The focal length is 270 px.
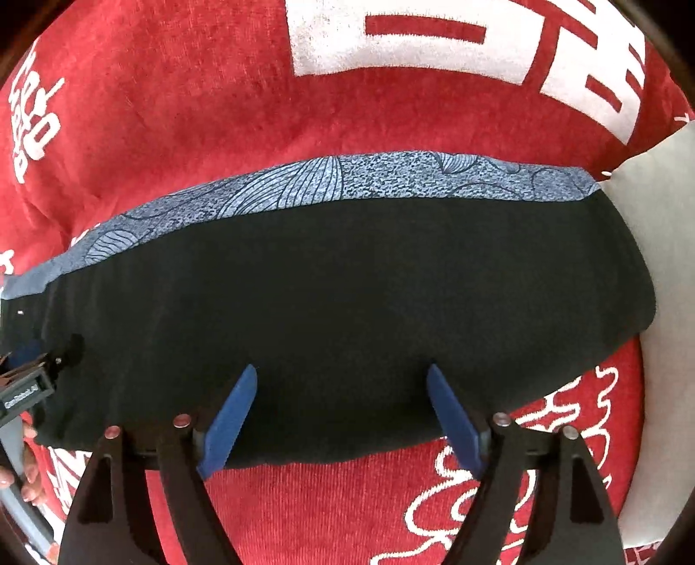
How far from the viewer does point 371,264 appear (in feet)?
0.441

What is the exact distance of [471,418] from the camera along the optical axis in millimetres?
72

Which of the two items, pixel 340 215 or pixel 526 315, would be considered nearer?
pixel 526 315

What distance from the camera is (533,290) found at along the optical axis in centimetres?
12.0

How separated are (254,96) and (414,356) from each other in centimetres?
17.2

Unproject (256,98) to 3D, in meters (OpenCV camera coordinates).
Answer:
(-0.052, -0.123, 0.126)

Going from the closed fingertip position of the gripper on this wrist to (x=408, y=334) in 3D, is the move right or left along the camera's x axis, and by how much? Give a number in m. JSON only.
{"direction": "right", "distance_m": 0.029}

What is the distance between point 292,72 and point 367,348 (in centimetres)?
15.7

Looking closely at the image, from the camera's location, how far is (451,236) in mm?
139

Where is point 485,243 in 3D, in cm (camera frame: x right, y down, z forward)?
(8.2, -3.1, 13.5)

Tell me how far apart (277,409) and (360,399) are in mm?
36

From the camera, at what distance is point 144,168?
15.6 cm

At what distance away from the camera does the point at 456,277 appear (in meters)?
0.127

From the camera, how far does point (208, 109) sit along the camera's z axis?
0.413 ft

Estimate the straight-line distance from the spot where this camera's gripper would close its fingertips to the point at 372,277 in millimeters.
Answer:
49

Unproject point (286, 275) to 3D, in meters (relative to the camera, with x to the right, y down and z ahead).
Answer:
(-0.028, -0.011, 0.135)

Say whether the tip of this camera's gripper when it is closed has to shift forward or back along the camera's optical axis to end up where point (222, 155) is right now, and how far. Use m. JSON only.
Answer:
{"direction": "forward", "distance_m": 0.033}

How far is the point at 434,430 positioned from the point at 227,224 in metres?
0.160

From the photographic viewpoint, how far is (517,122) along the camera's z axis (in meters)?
0.129

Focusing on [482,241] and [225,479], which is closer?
[225,479]

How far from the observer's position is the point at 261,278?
5.34 inches

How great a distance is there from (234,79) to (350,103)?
0.074 meters

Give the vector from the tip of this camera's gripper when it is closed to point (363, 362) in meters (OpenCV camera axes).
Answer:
(0.009, -0.008, -0.016)

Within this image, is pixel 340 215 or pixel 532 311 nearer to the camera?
pixel 532 311

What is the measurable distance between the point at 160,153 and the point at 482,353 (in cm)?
24.6
